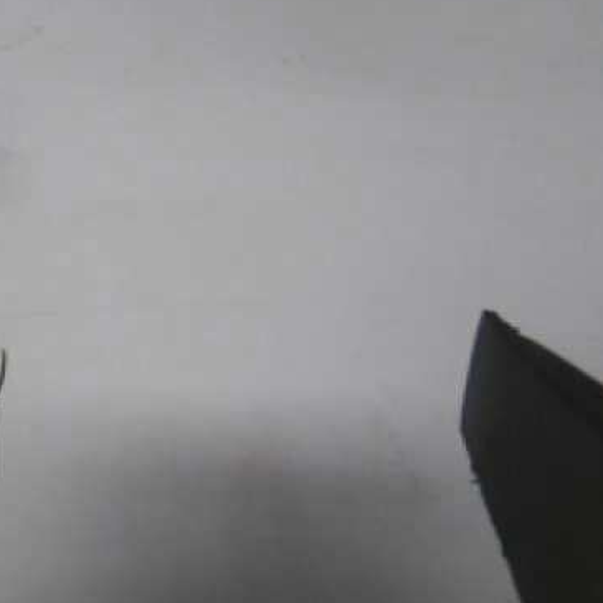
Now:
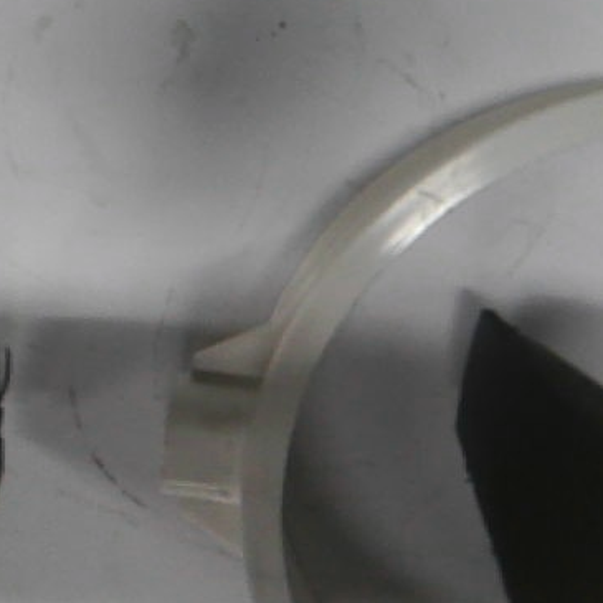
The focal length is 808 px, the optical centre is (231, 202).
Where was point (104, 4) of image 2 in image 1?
out of view
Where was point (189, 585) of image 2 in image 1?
out of view
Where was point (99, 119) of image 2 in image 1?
out of view
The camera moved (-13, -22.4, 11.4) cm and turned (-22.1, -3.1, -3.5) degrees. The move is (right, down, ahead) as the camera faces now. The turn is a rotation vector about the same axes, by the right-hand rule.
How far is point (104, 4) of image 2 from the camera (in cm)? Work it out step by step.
In image 1: out of view, so can't triangulate
Estimated depth ≈ 12.6 cm
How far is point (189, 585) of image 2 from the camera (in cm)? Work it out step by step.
In image 1: out of view, so can't triangulate
Estimated depth ≈ 13.6 cm
